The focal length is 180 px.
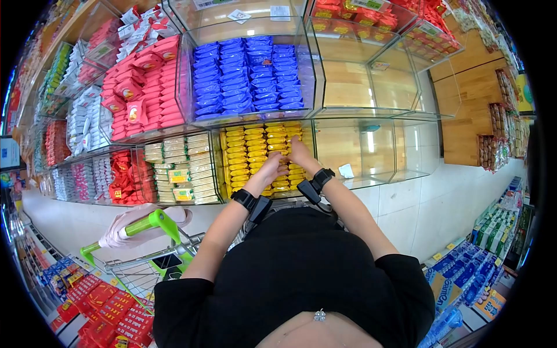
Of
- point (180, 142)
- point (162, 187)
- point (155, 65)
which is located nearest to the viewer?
point (155, 65)

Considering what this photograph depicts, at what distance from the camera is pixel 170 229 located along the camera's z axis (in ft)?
1.086

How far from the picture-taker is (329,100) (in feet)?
1.845

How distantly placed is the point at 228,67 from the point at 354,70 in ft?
1.512

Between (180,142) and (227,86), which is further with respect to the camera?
(180,142)

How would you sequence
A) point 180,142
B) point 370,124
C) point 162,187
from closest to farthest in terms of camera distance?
1. point 180,142
2. point 162,187
3. point 370,124

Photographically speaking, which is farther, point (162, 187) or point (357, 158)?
point (357, 158)

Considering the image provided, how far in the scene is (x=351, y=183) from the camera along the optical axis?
74.0 cm

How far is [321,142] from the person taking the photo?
2.388 ft

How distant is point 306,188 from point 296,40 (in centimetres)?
41.7

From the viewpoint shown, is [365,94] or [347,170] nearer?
[365,94]

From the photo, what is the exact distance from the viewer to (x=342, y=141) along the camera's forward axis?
727 millimetres

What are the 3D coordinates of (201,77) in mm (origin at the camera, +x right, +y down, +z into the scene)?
(-176, -225, 394)

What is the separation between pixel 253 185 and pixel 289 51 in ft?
1.292

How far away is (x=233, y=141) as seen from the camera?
0.571m

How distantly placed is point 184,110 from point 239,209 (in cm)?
26.5

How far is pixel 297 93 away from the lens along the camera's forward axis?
18.11 inches

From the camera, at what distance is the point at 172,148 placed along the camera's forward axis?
0.530 m

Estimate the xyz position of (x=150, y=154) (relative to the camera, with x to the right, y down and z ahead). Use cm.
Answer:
(-42.1, -3.9, 52.9)

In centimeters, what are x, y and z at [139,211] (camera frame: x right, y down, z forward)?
(-43.0, 15.3, 45.9)

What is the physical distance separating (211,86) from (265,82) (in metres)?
0.150

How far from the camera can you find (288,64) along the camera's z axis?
45.0 cm

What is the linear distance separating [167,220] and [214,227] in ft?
0.365
